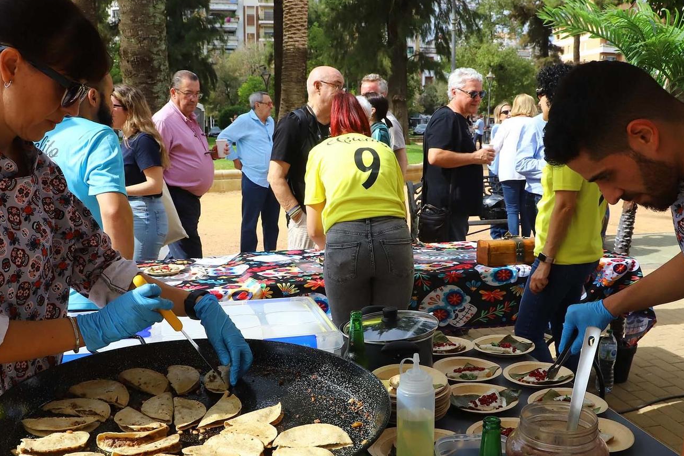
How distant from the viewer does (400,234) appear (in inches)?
129

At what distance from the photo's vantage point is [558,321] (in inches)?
149

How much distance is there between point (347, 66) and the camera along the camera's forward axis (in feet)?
71.1

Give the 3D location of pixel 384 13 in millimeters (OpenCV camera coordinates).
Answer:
(1232, -6213, 20498)

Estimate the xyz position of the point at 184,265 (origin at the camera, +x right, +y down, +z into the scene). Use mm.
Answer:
(-946, 229, 4177)

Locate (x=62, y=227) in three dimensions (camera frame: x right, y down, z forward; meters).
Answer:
(-0.66, 0.00, 1.65)

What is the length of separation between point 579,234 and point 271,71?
120 ft

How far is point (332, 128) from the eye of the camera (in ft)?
11.4

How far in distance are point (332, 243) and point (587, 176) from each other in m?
1.90

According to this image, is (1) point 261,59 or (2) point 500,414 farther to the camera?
(1) point 261,59

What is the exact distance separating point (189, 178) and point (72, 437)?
445cm

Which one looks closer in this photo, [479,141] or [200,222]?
[200,222]

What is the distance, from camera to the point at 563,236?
133 inches

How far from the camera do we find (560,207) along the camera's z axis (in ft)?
10.8

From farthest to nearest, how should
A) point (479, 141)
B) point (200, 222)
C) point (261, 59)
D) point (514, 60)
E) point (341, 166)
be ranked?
point (261, 59) → point (514, 60) → point (479, 141) → point (200, 222) → point (341, 166)

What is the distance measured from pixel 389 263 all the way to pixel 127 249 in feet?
3.86

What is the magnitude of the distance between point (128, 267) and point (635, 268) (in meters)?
3.50

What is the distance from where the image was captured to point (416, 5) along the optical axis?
67.7 ft

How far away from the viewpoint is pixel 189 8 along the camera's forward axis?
70.1ft

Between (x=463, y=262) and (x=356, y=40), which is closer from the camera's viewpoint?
(x=463, y=262)

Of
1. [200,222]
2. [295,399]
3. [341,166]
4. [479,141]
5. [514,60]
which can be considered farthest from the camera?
[514,60]

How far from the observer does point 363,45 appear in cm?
2064

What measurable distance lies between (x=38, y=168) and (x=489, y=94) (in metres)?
33.4
